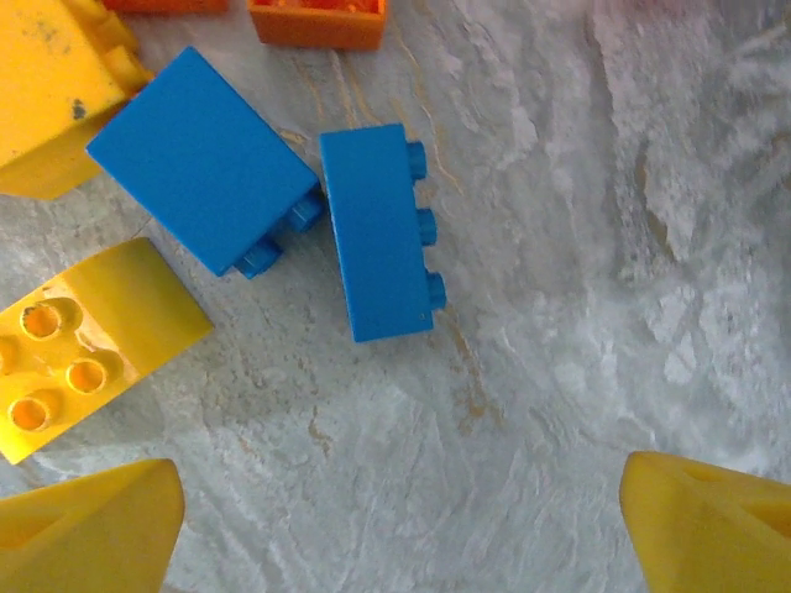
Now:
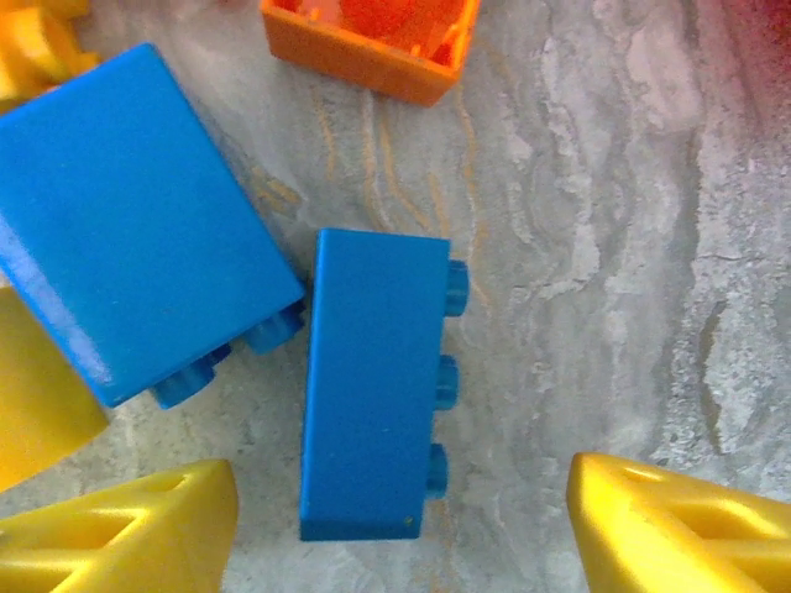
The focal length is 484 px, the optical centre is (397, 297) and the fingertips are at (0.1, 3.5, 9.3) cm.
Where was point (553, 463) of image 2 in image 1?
[540, 295]
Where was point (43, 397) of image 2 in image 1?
[170, 308]
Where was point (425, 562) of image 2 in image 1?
[461, 389]
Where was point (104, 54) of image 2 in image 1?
[156, 69]
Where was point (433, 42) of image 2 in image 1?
[362, 1]
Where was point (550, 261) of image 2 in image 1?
[498, 141]
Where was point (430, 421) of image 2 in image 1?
[420, 251]
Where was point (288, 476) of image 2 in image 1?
[345, 341]
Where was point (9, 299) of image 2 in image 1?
[140, 245]
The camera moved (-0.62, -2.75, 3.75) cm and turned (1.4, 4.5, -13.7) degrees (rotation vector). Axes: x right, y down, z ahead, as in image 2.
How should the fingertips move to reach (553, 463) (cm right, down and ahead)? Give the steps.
Match in image 1: (540, 295)
Lens distortion: small
Corrected for the turn = (540, 295) rotated by (-1.4, -4.5, 13.7) degrees = (495, 335)
Parallax in y = 335 − 463 = -128 px
Pixels from centre = 335 − 297 = 38 px
Depth = (focal length × move down − pixels from centre × move ahead) / parallax = (484 × (-2.75) − 38 × 3.75) / (-128) = (-1331 − 142.5) / (-128) = -1473.5 / (-128) = 11.5 cm
Right of the camera = (x − centre x) × depth / focal length = (553 − 397) × 11.5 / 484 = 3.7 cm
Down from the camera = (y − centre y) × depth / focal length = (463 − 297) × 11.5 / 484 = 3.9 cm
Offset = (right, down, depth) − fingertips = (3.7, 3.9, 11.5) − (0.1, 3.5, 9.3) = (3.6, 0.4, 2.2) cm
If I closed now, would that point be between the fingertips? no
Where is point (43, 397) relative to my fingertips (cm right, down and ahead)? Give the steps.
Match in image 1: (170, 308)
Lens distortion: small
Corrected for the turn = (170, 308) rotated by (-1.4, -4.5, 13.7) degrees = (125, 259)
Parallax in y = 259 − 397 = -138 px
Pixels from centre = 259 − 297 = -38 px
Depth = (focal length × move down − pixels from centre × move ahead) / parallax = (484 × (-2.75) − (-38) × 3.75) / (-138) = (-1331 − (-142.5)) / (-138) = -1188.5 / (-138) = 8.6 cm
Right of the camera = (x − centre x) × depth / focal length = (43 − 397) × 8.6 / 484 = -6.3 cm
Down from the camera = (y − centre y) × depth / focal length = (397 − 297) × 8.6 / 484 = 1.8 cm
Offset = (right, down, depth) − fingertips = (-6.3, 1.8, 8.6) − (0.1, 3.5, 9.3) = (-6.4, -1.7, -0.7) cm
If I closed now, would that point be between the fingertips? no
